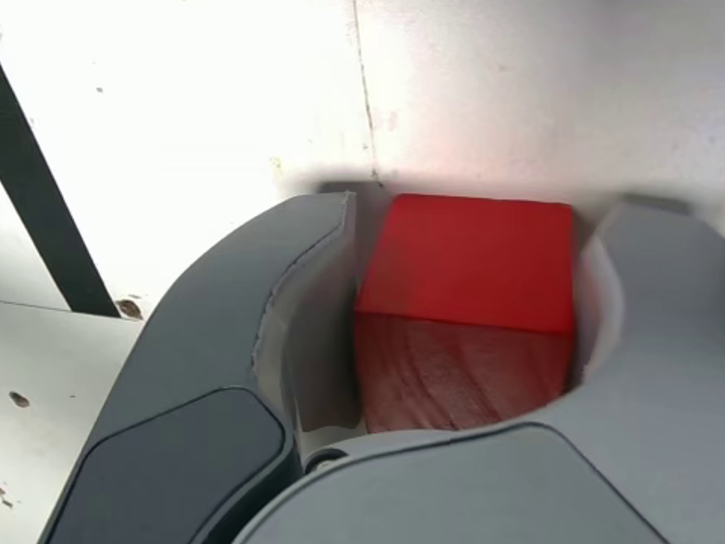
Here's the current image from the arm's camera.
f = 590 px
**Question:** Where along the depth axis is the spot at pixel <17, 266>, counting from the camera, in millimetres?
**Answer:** About 191 millimetres.

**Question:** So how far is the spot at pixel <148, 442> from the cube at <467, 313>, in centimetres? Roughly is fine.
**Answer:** About 6 centimetres.

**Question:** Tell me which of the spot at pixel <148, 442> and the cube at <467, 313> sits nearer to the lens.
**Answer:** I'd say the spot at pixel <148, 442>.

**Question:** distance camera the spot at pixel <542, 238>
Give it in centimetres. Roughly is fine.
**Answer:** I'd say 12 centimetres.

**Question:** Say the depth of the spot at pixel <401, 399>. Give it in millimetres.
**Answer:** 121 millimetres from the camera.

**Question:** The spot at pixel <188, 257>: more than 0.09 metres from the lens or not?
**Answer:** yes

